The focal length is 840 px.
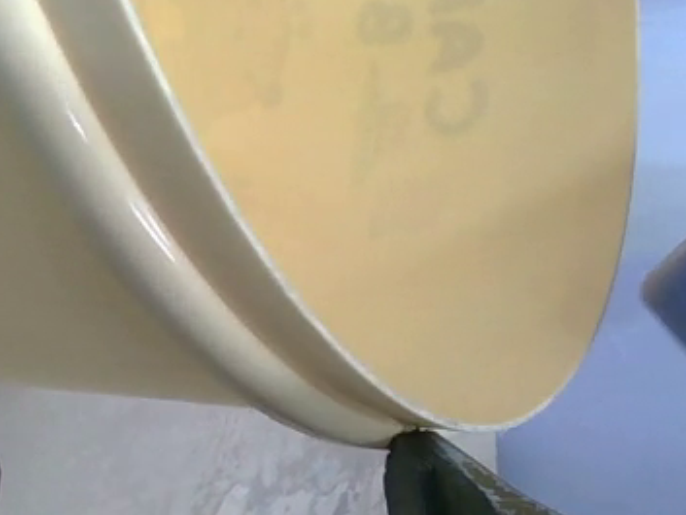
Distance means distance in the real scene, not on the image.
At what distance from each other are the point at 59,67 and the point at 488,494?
0.245 ft

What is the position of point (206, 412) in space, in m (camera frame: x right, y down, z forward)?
(-0.076, 0.086, 0.454)

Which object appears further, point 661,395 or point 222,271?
point 661,395

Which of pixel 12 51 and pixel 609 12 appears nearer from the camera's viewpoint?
pixel 12 51

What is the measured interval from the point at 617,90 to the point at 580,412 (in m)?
0.60

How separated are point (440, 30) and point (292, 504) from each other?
348 mm

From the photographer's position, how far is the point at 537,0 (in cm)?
25.5

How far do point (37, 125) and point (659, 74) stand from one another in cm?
52.9

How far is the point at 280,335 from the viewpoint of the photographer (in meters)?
0.11

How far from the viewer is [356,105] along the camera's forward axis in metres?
0.26

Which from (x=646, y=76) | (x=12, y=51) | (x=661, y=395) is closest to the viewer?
(x=12, y=51)

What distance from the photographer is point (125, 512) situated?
39.7 cm

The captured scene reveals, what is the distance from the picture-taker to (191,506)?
1.438 feet

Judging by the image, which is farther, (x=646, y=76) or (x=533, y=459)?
(x=533, y=459)

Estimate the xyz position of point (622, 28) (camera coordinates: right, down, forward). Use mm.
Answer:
(78, -64, 250)

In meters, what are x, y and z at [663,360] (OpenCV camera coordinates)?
(0.278, 0.091, 0.761)

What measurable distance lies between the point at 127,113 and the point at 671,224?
0.53 m

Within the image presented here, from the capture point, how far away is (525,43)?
0.25 metres

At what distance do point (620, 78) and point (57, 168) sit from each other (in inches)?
7.58

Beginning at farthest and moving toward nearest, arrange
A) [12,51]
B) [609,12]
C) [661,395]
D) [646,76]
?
[661,395], [646,76], [609,12], [12,51]

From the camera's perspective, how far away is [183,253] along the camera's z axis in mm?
103

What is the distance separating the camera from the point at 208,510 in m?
0.45

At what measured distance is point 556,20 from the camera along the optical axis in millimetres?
253
